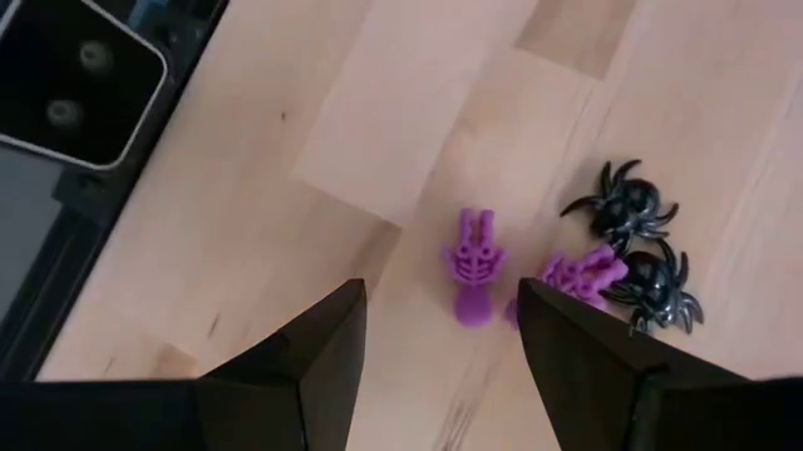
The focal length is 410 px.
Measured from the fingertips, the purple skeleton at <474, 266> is 18 millimetres away.
